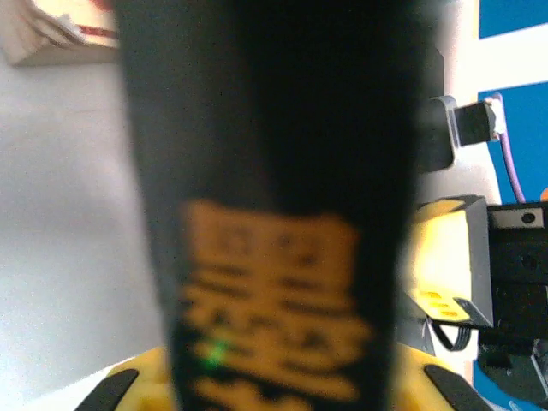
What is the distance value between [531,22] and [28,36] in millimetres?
838

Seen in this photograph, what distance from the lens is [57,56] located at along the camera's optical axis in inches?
6.36

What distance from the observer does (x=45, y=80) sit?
0.540 feet

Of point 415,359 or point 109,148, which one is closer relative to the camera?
point 415,359

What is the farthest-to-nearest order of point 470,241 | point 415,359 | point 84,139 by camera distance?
point 84,139
point 470,241
point 415,359

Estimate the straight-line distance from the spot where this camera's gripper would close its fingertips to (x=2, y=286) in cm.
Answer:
13.8

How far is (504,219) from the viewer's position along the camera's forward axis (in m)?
0.170

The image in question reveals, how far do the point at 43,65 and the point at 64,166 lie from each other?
5.0cm

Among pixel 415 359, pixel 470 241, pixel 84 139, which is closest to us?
pixel 415 359

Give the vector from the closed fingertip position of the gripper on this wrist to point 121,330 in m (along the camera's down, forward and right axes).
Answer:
(0.039, 0.104, -0.092)

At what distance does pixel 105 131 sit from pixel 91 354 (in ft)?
0.409

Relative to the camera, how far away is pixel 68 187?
174mm

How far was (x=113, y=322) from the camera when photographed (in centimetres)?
19.4

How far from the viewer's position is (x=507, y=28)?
2.205ft

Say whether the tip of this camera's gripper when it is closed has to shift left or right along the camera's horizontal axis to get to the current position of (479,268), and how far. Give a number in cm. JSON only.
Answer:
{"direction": "right", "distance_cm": 8.2}

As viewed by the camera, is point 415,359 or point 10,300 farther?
point 10,300

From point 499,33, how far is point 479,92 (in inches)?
4.78

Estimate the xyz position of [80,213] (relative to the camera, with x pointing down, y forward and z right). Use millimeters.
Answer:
(5, 179, -104)

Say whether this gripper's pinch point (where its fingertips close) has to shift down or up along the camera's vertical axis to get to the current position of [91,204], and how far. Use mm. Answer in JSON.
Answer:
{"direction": "up", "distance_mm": 35}

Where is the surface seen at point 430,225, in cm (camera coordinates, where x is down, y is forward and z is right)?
(0.8, 12.8, 5.9)

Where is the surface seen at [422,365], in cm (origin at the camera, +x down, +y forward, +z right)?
(3.0, 6.4, 2.8)

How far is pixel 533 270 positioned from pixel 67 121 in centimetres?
24.1

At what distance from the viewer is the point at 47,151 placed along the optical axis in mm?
166

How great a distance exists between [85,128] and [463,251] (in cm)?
19.1

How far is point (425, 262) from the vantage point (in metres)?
0.125

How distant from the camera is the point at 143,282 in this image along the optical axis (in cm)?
21.0
